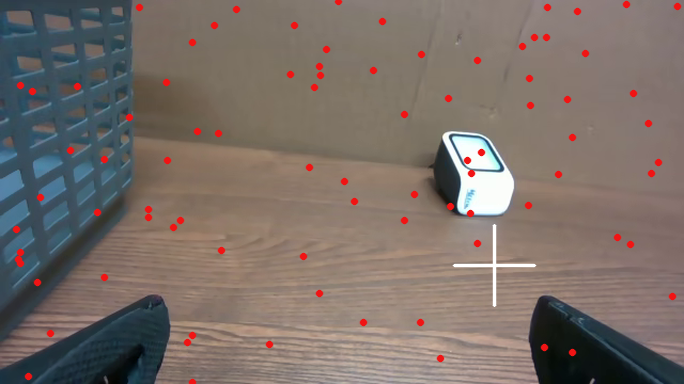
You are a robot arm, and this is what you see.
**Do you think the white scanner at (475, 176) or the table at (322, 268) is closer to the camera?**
The table is in front.

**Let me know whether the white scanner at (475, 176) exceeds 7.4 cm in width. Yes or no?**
yes

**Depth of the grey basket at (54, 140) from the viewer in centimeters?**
24.6 cm, roughly.

